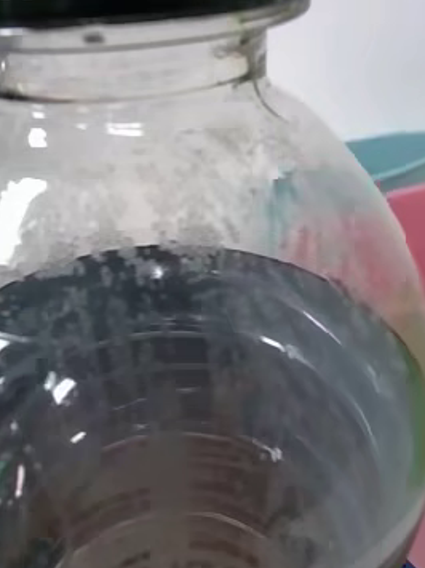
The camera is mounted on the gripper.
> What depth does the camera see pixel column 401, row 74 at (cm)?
about 53.1cm
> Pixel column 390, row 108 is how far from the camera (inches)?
about 21.7in
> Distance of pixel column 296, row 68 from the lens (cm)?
about 60.4cm
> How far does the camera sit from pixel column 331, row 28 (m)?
about 0.560m
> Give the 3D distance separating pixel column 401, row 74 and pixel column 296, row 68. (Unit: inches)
about 4.3in
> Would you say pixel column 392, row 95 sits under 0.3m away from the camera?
no
